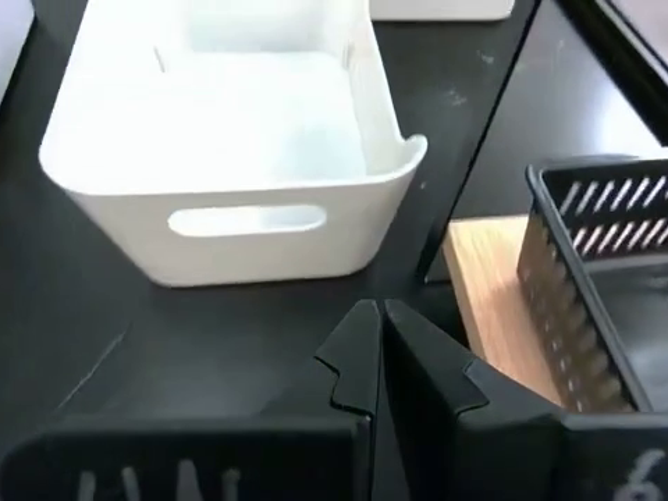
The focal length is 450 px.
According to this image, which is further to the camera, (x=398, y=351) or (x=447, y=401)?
(x=398, y=351)

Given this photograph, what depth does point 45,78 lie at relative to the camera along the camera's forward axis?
322mm

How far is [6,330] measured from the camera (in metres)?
0.218

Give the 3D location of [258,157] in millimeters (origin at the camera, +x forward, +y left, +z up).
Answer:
(282, 47, 57)

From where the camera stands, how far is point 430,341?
0.081m

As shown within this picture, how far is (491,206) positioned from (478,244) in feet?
0.278

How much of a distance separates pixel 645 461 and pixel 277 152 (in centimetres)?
26.9

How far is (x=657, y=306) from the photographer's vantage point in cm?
19.2

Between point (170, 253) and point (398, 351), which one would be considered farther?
point (170, 253)

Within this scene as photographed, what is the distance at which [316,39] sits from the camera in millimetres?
320

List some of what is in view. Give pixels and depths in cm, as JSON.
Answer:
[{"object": "black basket", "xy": [656, 265], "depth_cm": 20.3}, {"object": "white basket", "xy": [231, 132], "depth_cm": 29.4}]

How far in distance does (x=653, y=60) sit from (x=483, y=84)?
0.125 m

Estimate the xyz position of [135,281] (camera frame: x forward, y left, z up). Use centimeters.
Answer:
(23.5, 10.2, -1.6)

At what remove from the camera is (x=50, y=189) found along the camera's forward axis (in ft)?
0.876

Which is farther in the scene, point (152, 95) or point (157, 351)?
point (152, 95)

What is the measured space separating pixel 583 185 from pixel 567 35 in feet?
0.950

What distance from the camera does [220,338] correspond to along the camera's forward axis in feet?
0.720

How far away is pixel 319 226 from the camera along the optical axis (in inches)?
7.61
